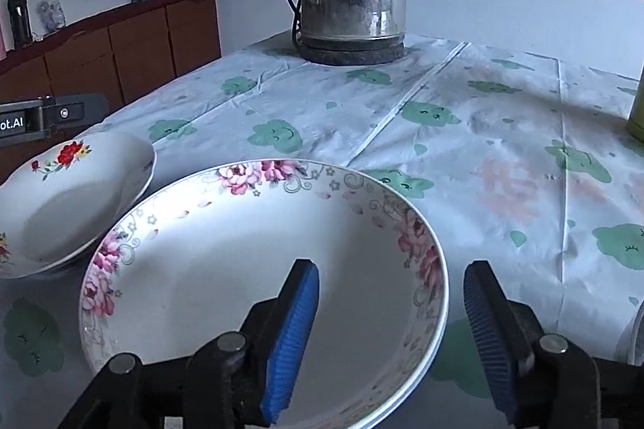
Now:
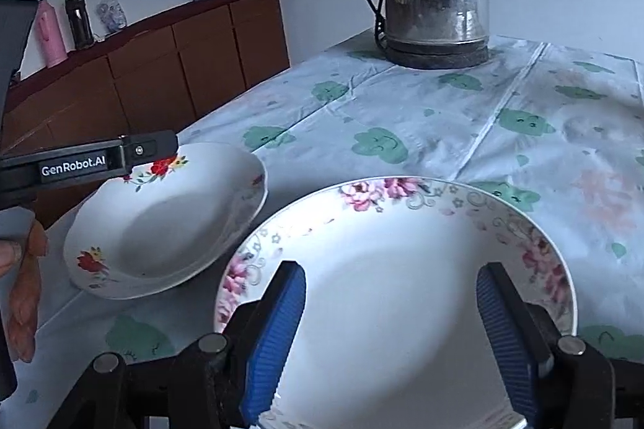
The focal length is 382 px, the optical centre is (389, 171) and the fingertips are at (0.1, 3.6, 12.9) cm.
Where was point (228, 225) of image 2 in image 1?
[118, 210]
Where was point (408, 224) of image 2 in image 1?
[283, 207]
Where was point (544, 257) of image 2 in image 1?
[418, 239]
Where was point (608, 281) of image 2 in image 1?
[503, 269]
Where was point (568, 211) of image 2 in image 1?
[464, 199]
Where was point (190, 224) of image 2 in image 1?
[87, 211]
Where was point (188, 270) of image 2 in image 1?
[73, 251]
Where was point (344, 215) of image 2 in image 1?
[221, 198]
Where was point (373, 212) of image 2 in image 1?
[250, 195]
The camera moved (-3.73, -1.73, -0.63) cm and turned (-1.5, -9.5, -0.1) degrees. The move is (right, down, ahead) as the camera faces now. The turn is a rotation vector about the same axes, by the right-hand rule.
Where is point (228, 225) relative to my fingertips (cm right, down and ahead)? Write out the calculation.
Same point in image 1: (118, 210)
Lens distortion: too large to triangulate
Estimated depth ≈ 25.5 cm
Right of the camera ≈ -11.5 cm
Down from the camera ≈ 3.9 cm
From the fingertips = (right, down, depth) − fingertips = (-11.5, 3.9, 25.5) − (0.1, 3.6, 12.9) = (-11.6, 0.3, 12.6) cm
Between the fingers? no
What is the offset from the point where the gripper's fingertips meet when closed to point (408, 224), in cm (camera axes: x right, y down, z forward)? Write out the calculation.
Same point in image 1: (283, 207)
Lens distortion: small
With the camera's turn undone = (283, 207) rotated by (1.5, 9.5, 0.1) degrees = (349, 196)
Parallax in x = 349 − 408 = -59 px
Pixels from centre = 349 − 389 = -40 px
Depth = (focal length × move right − pixels from centre × move ahead) ÷ parallax = (382 × (-3.73) − (-40) × (-0.63)) ÷ (-59) = (-1424.86 − 25.2) ÷ (-59) = -1450.06 ÷ (-59) = 24.6 cm
Right of the camera = (x − centre x) × depth ÷ focal length = (408 − 389) × 24.6 ÷ 382 = 1.2 cm
Down from the camera = (y − centre y) × depth ÷ focal length = (224 − 171) × 24.6 ÷ 382 = 3.4 cm
From the fingertips = (right, down, depth) − fingertips = (1.2, 3.4, 24.6) − (0.1, 3.6, 12.9) = (1.1, -0.2, 11.7) cm
Between the fingers? no
